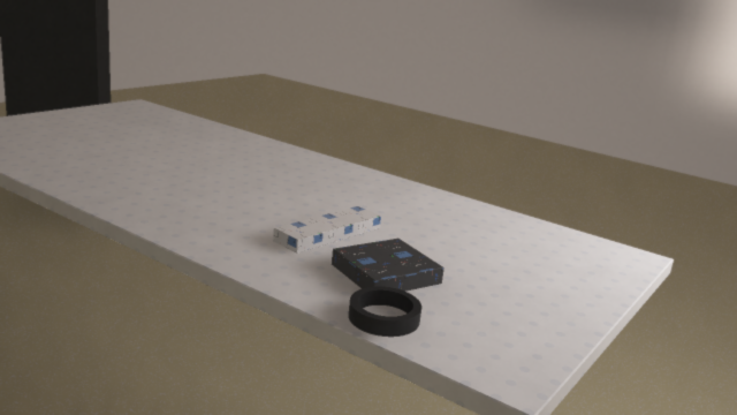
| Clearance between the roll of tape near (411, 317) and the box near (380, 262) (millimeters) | 9 |
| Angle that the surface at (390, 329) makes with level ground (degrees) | 90 |
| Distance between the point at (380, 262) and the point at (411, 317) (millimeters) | 164 |
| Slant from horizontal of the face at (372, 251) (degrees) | 0 |
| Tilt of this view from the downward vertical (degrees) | 70 |
